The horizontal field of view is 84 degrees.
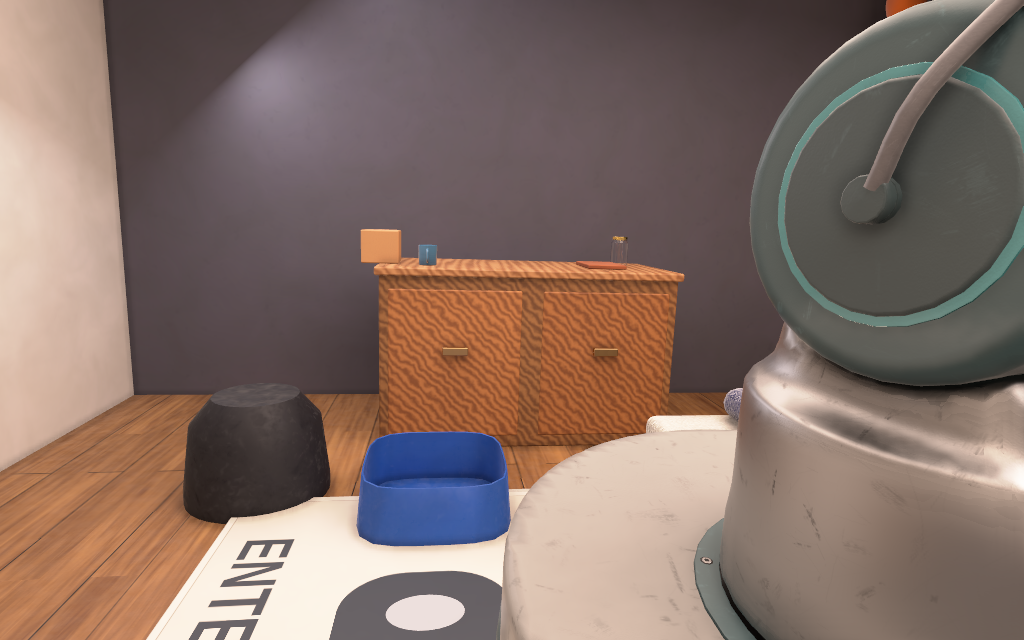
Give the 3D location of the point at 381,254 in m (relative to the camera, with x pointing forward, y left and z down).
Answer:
(2.776, 0.631, -0.317)

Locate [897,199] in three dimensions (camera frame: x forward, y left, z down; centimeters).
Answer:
(17.8, -12.0, -3.7)

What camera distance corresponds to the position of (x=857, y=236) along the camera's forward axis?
0.632 feet

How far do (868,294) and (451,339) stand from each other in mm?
2556

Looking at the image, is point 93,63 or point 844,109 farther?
point 93,63

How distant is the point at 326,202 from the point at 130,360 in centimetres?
149.3

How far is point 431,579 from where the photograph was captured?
1.736 metres

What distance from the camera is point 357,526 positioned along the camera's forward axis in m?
2.002

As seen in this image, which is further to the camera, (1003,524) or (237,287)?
(237,287)

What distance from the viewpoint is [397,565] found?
5.906 ft

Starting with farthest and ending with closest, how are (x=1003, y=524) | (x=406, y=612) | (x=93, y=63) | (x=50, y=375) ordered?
1. (x=93, y=63)
2. (x=50, y=375)
3. (x=406, y=612)
4. (x=1003, y=524)

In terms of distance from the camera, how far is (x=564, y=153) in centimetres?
352.3

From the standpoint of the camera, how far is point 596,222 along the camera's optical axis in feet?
11.878

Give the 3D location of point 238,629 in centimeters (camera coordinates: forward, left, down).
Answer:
(150.0, 71.4, 80.8)

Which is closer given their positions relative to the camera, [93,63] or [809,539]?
[809,539]

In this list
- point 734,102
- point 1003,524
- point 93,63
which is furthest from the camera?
point 734,102

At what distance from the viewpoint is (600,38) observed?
11.265 ft

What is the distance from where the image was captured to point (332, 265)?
3.463 m

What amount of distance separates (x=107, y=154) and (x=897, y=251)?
152.39 inches

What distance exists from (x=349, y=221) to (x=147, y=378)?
60.39 inches

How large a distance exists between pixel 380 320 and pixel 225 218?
1.391 metres

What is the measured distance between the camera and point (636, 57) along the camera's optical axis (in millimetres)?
3479

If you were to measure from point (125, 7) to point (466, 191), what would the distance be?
2060 millimetres
